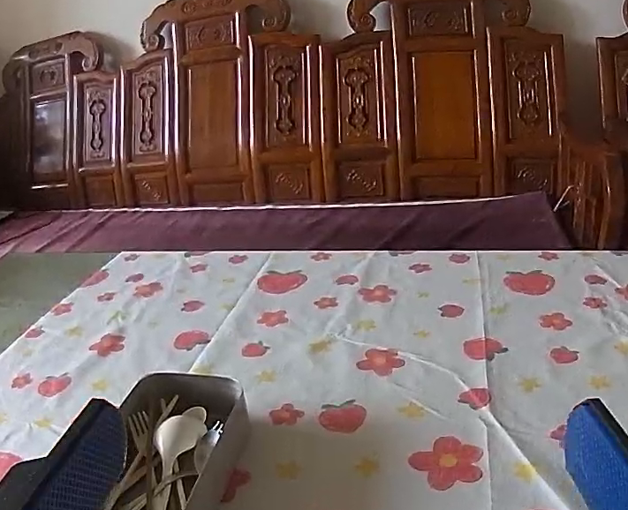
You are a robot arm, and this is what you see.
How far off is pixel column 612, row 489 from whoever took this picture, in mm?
Somewhere near 86 mm.
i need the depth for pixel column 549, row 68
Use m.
Around 1.340 m.
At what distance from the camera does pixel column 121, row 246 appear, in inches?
The camera is 55.6 in from pixel column 121, row 246.
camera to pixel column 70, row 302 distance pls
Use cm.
Roughly 87.7 cm from the viewpoint.
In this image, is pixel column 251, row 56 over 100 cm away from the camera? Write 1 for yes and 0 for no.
1
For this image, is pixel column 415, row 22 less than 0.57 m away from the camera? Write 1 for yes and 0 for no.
0
